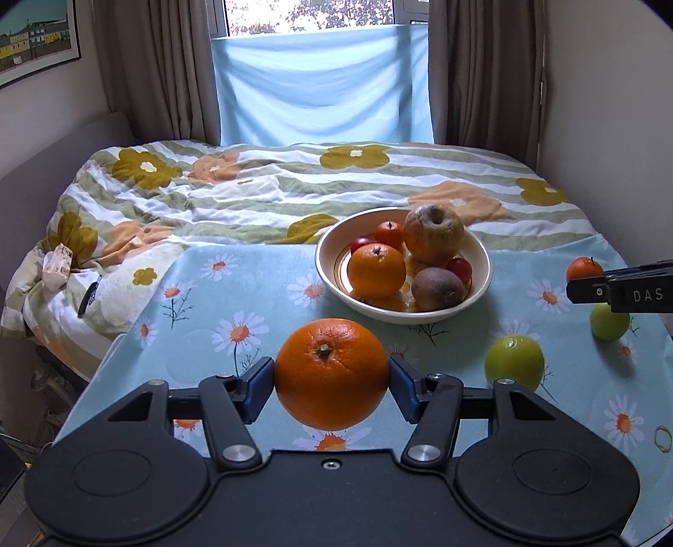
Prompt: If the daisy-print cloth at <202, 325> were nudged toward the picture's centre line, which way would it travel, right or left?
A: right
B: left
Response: A

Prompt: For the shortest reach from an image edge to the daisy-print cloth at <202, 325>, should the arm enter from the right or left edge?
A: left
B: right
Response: A

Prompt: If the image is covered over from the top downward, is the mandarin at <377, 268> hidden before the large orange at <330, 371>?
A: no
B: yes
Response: B

